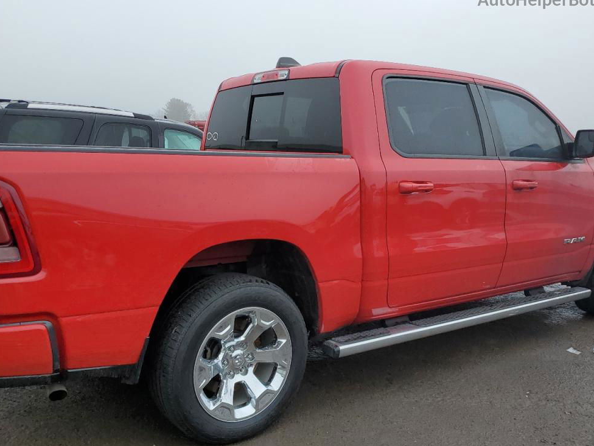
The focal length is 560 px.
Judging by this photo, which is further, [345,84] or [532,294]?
[532,294]

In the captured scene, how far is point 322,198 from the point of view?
2810 millimetres

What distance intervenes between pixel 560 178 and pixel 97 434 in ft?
11.4

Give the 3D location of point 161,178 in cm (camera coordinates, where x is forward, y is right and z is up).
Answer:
(232, -56, 19)

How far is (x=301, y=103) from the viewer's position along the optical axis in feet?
11.1

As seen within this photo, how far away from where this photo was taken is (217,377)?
268 centimetres

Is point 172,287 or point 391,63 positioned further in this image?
point 391,63

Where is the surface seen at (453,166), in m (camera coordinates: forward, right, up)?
(3.41, 0.94, 0.34)

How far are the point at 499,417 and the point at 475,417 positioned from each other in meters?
0.13

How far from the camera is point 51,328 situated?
212 centimetres

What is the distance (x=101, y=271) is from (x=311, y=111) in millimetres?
1634

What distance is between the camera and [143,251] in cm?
228

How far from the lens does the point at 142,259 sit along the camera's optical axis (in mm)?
2286

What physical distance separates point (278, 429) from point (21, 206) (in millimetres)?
1668

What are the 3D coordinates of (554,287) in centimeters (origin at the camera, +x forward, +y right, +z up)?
(579, 265, -67)

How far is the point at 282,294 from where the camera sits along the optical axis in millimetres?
2750

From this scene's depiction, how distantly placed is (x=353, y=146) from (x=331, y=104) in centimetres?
32

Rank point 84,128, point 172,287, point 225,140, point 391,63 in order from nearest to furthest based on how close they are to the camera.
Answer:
point 172,287
point 391,63
point 225,140
point 84,128

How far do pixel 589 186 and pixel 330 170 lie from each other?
2.54 meters

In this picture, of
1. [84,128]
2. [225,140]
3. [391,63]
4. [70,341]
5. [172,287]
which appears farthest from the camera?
[84,128]

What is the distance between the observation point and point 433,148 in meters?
3.41

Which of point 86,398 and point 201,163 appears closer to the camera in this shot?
point 201,163

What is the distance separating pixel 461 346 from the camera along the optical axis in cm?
416
